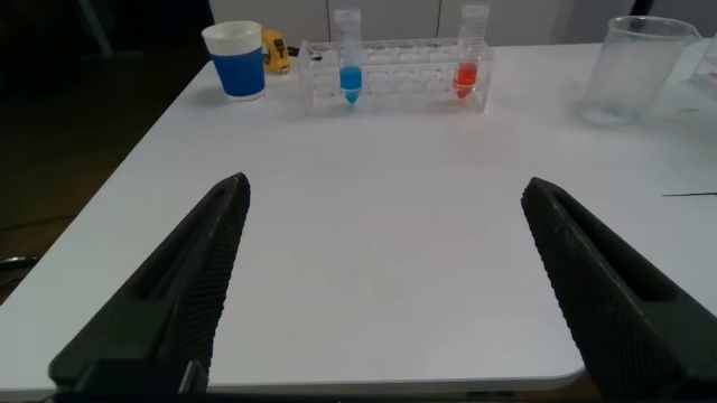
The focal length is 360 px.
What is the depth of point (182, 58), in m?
2.812
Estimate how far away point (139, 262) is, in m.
0.293
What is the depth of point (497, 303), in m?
0.250
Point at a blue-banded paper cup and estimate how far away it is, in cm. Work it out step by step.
Position in the image: (232, 38)
Endpoints: (231, 21), (235, 99)
Span in pixels = √((235 - 231)² + (99 - 21)²) = 78 px
Actual span ≈ 10.8 cm
Depth = focal length · actual span / span in pixels = 360 · 10.8 / 78 = 49.8 cm
